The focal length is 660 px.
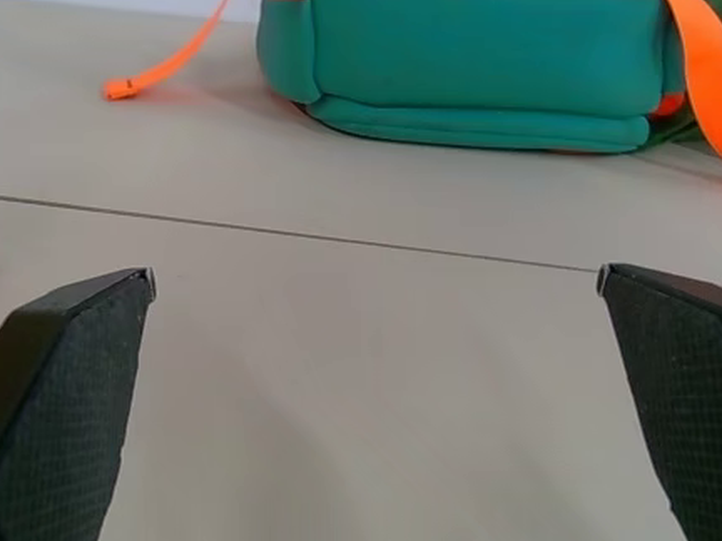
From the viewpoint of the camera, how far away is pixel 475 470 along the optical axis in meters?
0.163

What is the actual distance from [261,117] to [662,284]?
13.08 inches

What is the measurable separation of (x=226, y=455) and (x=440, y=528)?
5.3 centimetres

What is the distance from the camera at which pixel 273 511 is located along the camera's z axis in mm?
148

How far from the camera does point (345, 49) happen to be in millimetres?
341

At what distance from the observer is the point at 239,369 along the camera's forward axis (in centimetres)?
18.6

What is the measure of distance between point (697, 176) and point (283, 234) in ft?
0.851

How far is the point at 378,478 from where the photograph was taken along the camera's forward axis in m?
0.159

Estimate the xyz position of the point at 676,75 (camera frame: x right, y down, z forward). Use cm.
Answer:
(17.7, -11.0, 37.3)

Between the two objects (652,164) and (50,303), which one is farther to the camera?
(652,164)

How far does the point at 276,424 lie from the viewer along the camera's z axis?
0.171 meters

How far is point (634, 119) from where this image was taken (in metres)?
0.374

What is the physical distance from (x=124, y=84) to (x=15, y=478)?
35.9 centimetres

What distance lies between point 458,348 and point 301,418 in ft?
0.194

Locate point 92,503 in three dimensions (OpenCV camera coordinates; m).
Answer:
(-0.031, 0.027, 0.077)

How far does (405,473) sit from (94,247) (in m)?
0.136

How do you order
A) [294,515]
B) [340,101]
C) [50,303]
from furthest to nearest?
[340,101], [294,515], [50,303]

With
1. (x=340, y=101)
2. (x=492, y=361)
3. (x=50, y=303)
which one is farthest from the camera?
(x=340, y=101)

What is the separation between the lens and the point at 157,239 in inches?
9.44

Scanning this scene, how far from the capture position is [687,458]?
80mm

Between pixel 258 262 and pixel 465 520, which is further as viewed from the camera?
pixel 258 262

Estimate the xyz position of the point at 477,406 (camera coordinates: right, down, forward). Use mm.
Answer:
(32, 37, 184)

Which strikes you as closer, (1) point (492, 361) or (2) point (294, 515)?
(2) point (294, 515)
